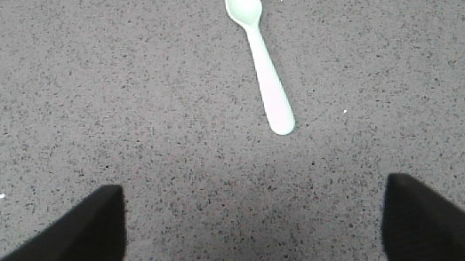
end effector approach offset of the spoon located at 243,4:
30.6 centimeters.
